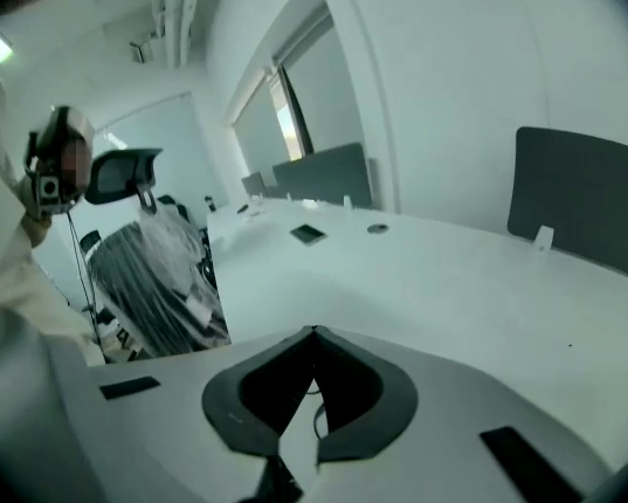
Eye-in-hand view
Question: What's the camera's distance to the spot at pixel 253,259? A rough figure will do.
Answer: 59 centimeters

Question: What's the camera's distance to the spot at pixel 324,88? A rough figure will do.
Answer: 78 centimeters

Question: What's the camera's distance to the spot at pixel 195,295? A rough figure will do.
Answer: 69 centimeters

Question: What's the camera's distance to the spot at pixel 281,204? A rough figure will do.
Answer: 117 centimeters

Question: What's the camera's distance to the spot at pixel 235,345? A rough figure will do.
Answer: 30 centimeters

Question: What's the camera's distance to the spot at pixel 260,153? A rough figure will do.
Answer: 173 centimeters

